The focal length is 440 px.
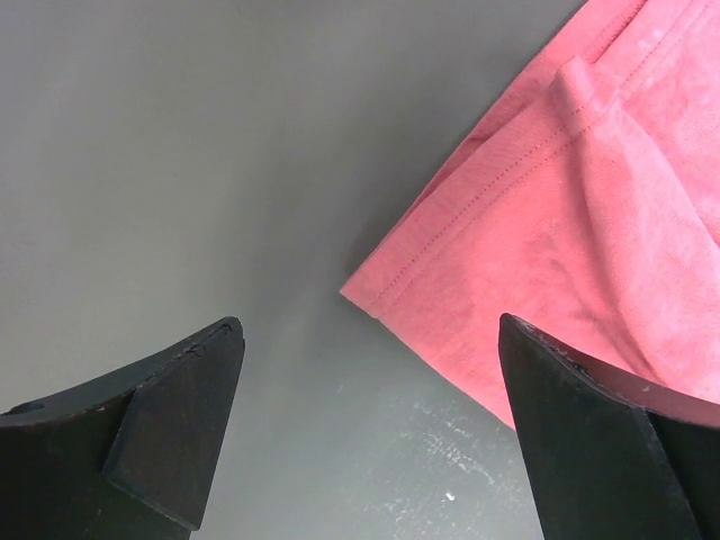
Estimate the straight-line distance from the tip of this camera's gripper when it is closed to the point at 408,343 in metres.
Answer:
0.038

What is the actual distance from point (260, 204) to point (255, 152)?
21mm

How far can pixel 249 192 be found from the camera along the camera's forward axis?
18.2 cm

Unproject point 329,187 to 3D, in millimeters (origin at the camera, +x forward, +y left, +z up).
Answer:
(182, 15, 34)

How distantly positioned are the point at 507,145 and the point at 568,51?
0.162ft

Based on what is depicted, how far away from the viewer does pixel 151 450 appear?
88mm

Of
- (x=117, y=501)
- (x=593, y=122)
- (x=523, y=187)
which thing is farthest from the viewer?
(x=523, y=187)

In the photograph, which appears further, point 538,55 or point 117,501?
point 538,55

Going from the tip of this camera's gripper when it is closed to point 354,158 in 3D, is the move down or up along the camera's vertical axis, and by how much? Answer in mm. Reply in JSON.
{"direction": "up", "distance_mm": 66}

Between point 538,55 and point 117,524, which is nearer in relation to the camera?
point 117,524

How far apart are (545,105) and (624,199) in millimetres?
43

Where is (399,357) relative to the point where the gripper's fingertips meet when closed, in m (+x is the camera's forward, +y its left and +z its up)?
(0.037, -0.014, -0.017)

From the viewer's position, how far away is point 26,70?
0.180m

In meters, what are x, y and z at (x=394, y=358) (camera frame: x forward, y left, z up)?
(0.186, -0.012, -0.037)

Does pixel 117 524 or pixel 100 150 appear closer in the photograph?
pixel 117 524

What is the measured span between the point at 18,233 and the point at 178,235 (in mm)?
69

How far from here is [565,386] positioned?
0.317 feet

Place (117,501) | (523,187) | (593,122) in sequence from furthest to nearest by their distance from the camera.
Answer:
(523,187) > (593,122) > (117,501)

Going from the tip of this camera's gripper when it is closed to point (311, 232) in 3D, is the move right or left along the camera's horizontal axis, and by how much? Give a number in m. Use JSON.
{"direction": "left", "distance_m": 0.024}

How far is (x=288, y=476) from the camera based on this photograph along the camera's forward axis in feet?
0.624

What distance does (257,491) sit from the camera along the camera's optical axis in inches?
7.51

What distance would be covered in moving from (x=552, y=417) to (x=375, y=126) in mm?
128

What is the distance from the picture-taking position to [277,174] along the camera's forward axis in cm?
18.2

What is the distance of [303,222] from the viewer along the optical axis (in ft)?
0.600

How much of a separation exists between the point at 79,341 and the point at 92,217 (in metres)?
0.054

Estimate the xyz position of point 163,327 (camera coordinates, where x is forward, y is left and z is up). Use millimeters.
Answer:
(187, 86, -24)

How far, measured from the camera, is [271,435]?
0.621 ft
